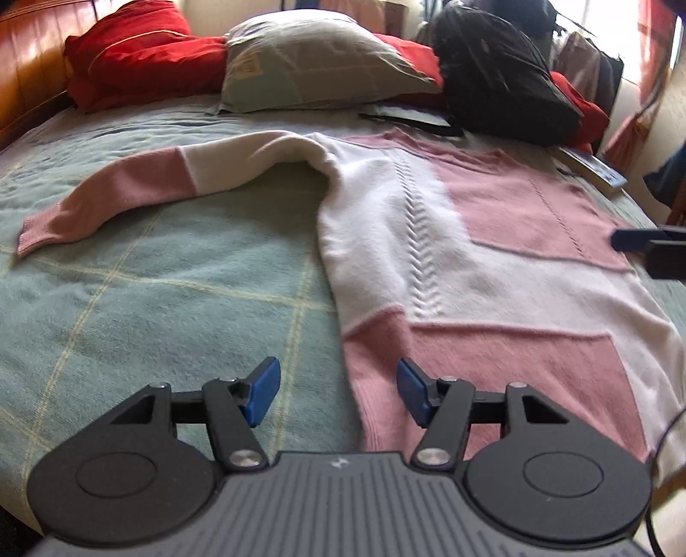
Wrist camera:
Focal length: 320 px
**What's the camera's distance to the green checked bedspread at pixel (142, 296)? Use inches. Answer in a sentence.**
From the lens, the green checked bedspread at pixel (142, 296) is about 7.8 inches away.

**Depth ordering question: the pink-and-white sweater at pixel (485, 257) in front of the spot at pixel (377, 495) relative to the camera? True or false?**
false

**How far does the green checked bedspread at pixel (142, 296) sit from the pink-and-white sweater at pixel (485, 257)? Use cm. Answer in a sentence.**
A straight line from the pink-and-white sweater at pixel (485, 257) to the green checked bedspread at pixel (142, 296) would be 28.1 centimetres long.

